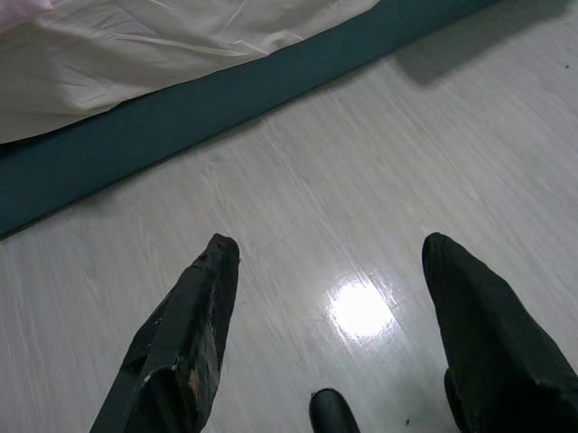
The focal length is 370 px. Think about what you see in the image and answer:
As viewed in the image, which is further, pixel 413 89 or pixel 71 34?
pixel 413 89

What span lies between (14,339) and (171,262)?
32.4cm

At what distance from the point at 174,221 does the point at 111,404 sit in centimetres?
74.6

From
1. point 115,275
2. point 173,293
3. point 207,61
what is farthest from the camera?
point 115,275

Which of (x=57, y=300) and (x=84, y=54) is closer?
(x=84, y=54)

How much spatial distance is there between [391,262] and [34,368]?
2.283 feet

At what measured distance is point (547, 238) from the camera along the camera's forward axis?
2.289 ft

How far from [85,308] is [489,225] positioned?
810mm

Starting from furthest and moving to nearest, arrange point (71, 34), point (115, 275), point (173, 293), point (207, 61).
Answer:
point (115, 275)
point (207, 61)
point (71, 34)
point (173, 293)

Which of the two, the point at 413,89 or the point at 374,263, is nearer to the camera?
the point at 374,263

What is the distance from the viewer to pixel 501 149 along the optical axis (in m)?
0.79

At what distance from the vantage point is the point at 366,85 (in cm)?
88.1

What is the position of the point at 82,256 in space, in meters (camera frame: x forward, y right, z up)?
(0.752, -0.444, -0.086)

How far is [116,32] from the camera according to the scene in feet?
1.62

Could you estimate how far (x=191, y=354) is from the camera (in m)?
0.07

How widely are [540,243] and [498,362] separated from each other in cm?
76.4

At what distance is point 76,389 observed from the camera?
648mm

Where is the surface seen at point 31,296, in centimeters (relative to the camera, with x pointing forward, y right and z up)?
(72.2, -53.2, -16.3)

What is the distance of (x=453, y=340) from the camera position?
84mm

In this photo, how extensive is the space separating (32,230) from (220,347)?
0.90 m

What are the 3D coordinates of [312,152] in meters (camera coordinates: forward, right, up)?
(0.811, 0.039, 0.139)

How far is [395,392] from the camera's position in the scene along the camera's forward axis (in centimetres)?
61.1

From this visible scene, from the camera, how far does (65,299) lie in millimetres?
716
